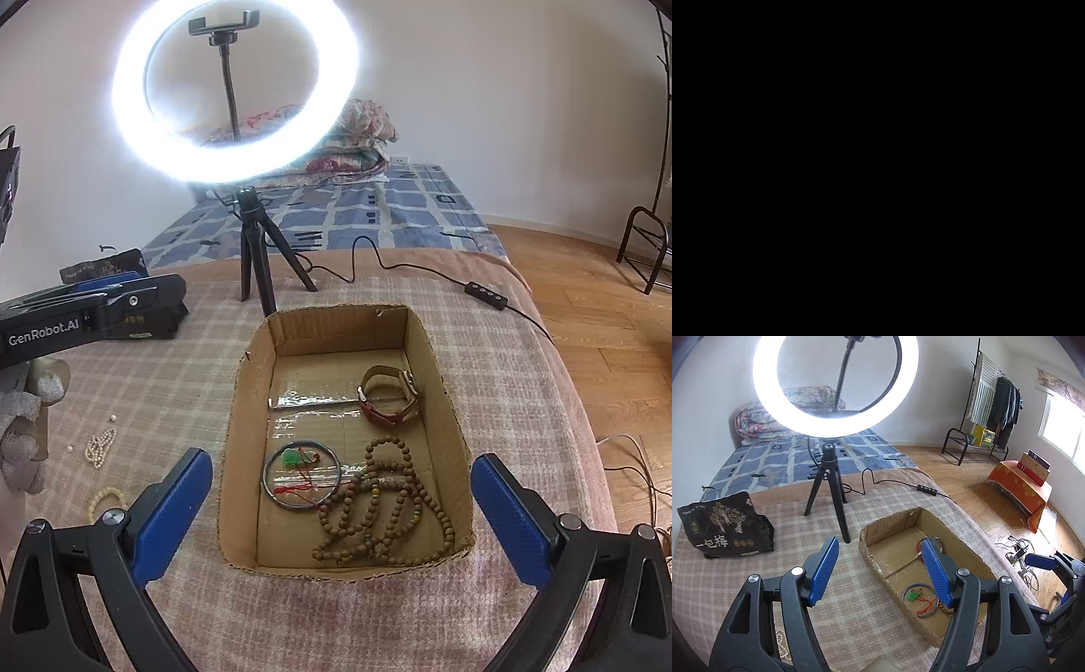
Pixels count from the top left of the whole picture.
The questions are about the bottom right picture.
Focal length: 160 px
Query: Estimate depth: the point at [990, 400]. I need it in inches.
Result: The camera is 53.9in from the point at [990, 400].
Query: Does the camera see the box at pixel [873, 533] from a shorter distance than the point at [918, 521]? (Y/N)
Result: Y
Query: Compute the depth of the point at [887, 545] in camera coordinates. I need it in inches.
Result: Close to 13.0in.
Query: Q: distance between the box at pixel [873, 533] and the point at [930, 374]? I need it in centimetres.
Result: Best guess: 190.6cm.
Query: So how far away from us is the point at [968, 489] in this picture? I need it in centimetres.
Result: I'd estimate 127.2cm.
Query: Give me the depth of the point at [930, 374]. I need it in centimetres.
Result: 133.7cm or so.
